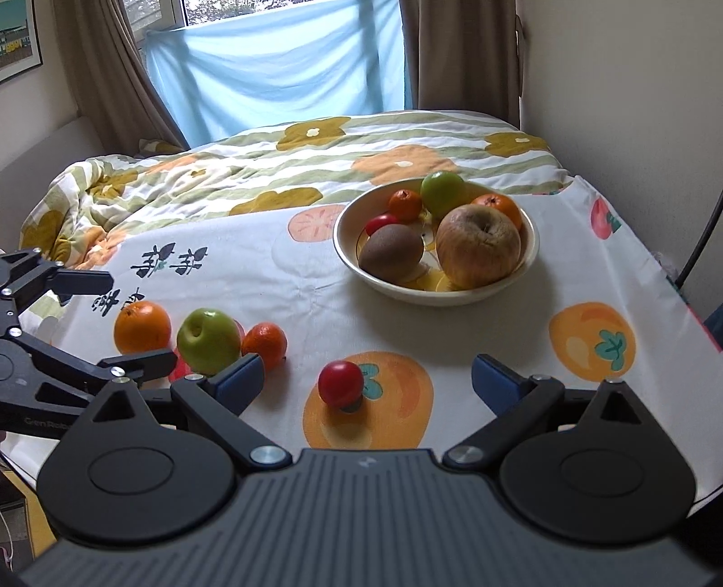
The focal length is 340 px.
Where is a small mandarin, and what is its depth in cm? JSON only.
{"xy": [264, 343], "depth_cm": 23.8}
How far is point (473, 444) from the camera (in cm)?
6.1
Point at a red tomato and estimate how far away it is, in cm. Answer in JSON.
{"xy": [341, 384], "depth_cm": 21.5}
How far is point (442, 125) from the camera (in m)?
1.099
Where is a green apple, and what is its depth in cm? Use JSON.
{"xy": [208, 340], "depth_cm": 22.8}
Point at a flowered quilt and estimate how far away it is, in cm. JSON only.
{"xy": [316, 149], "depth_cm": 106.4}
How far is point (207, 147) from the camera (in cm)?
126.4
